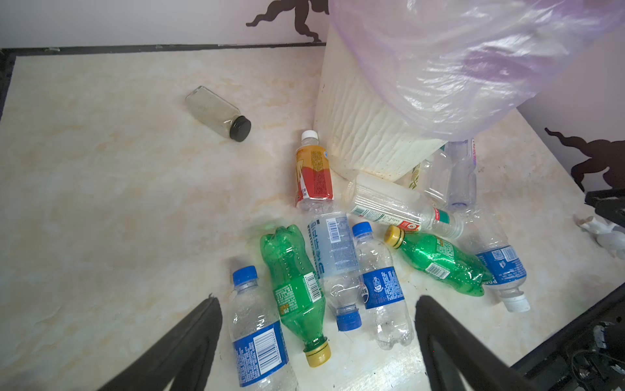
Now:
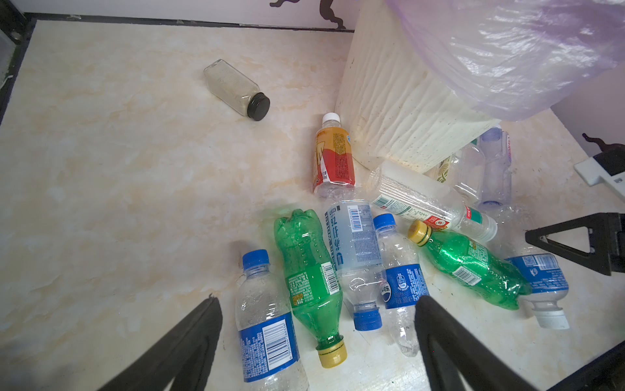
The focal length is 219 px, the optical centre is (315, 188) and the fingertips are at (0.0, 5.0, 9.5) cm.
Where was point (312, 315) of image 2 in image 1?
[298, 321]
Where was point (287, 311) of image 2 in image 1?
[275, 321]
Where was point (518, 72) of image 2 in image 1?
[455, 106]
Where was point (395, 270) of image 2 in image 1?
[371, 274]
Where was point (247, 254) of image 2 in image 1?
[237, 272]
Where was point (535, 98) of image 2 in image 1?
[474, 123]
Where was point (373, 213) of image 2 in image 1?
[351, 222]
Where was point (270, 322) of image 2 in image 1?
[260, 331]
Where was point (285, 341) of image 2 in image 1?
[274, 347]
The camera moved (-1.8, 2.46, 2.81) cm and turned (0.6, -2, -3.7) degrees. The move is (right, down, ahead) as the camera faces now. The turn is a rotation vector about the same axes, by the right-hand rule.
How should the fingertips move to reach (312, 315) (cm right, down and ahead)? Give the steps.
In image 1: (298, 321)
Lens distortion: small
Without the rotation = (298, 321) rotated by (-0.6, 2, 3.7) degrees = (297, 323)
Parallax in x = 297 - 312 = -15 px
Pixels from centre = 297 - 315 = -18 px
Depth = (focal length × move right - pixels from centre × move ahead) / parallax = (219 × (-1.8) - (-18) × 2.81) / (-15) = (-394.2 - (-50.58)) / (-15) = -343.62 / (-15) = 22.9 cm
Right of the camera ≈ -0.3 cm
Down from the camera ≈ 12.5 cm
From the fingertips = (right, down, depth) - fingertips = (-0.3, 12.5, 22.9) - (0.0, 5.0, 9.5) = (-0.3, 7.5, 13.4) cm
Between the fingers? no
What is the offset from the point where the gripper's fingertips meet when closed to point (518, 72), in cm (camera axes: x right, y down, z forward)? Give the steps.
In image 1: (455, 106)
Lens distortion: small
Without the rotation = (455, 106) rotated by (-0.6, 2, 3.7) degrees = (471, 116)
Parallax in x = 471 - 518 = -47 px
Pixels from centre = 471 - 315 = 156 px
Depth = (focal length × move right - pixels from centre × move ahead) / parallax = (219 × (-1.8) - 156 × 2.81) / (-47) = (-394.2 - 438.36) / (-47) = -832.56 / (-47) = 17.7 cm
Right of the camera ≈ 16.5 cm
Down from the camera ≈ -8.8 cm
From the fingertips = (right, down, depth) - fingertips = (16.5, -8.8, 17.7) - (0.0, 5.0, 9.5) = (16.5, -13.8, 8.2) cm
Between the fingers? no
